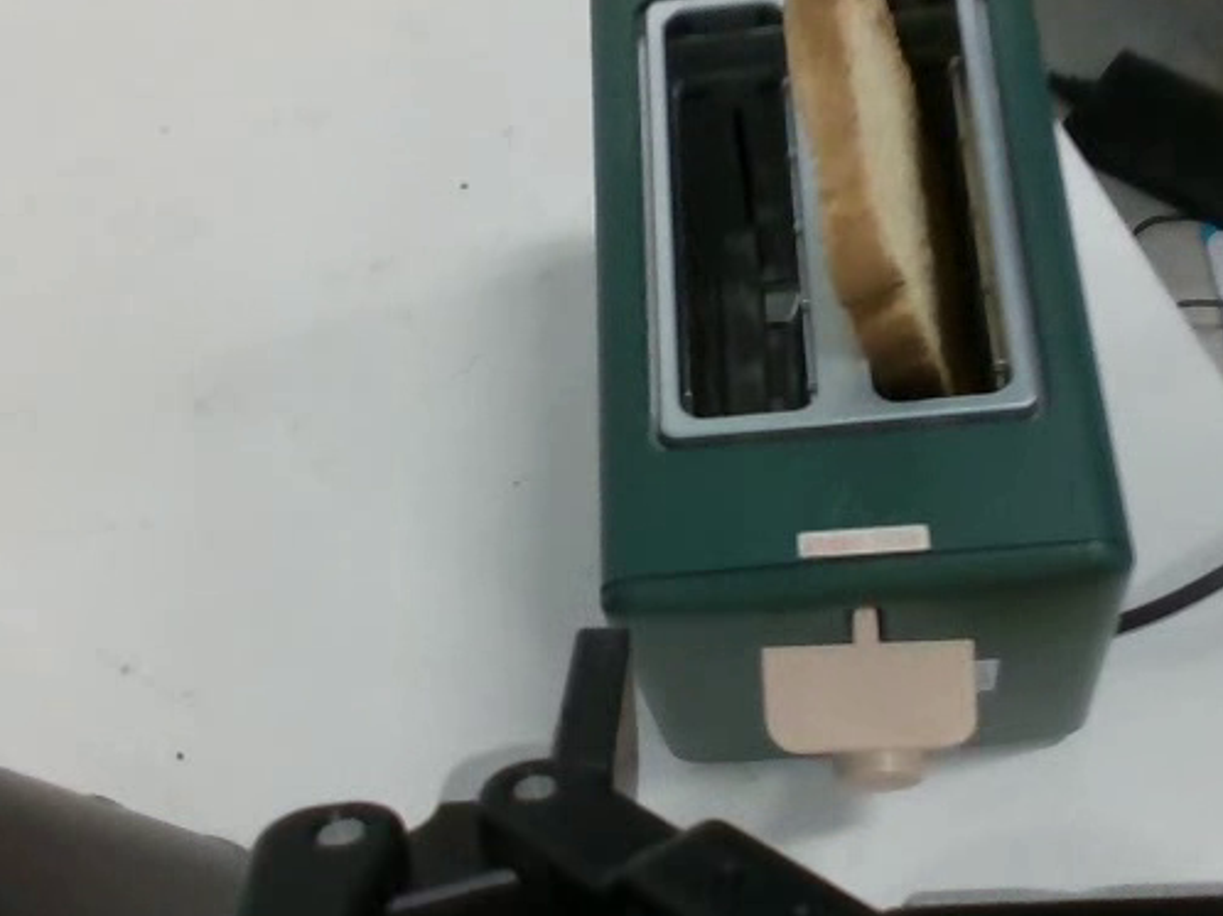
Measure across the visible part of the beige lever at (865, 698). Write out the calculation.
Actual span ≈ 4.9 cm
Endpoints: (764, 698), (976, 698)
Span in the image = 976 − 764 = 212 px
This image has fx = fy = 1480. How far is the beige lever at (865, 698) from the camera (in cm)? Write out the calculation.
Depth = focal length × actual span / span in the image = 1480 × 4.9 / 212 = 34.2 cm
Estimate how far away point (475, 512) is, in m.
0.541
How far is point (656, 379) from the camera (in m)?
0.374
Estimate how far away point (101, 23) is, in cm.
67.0
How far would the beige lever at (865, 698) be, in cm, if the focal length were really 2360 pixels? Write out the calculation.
Depth = focal length × actual span / span in the image = 2360 × 4.9 / 212 = 54.5 cm
